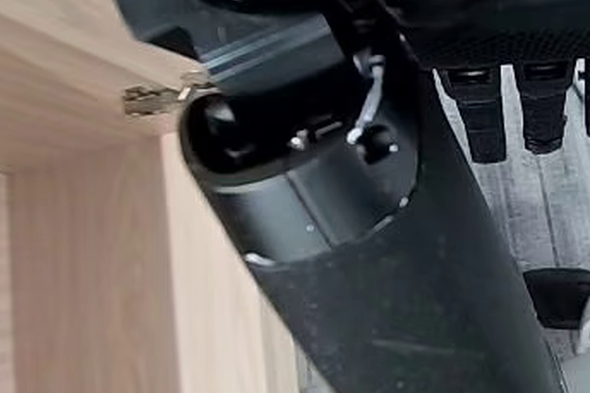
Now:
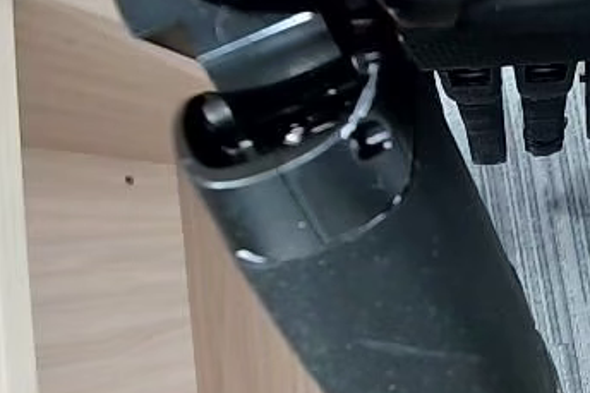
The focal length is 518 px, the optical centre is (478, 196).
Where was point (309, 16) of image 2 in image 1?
on the gripper
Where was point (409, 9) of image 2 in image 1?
on the gripper
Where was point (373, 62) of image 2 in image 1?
on the gripper
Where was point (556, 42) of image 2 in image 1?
on the gripper
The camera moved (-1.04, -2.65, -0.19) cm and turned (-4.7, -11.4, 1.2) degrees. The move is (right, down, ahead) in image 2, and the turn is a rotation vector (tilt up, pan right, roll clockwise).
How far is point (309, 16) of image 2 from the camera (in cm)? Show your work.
Same point in image 1: it moves with the camera, so can't triangulate
Depth by eye ≈ 6.0 cm
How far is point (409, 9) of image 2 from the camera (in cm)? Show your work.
Same point in image 1: it moves with the camera, so can't triangulate
Depth by eye ≈ 6.1 cm
